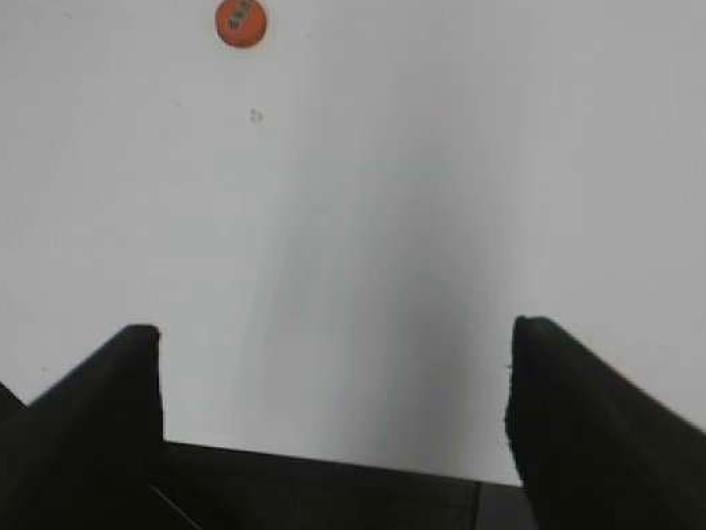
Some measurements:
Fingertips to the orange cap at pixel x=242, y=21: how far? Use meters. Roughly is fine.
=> 0.30 m
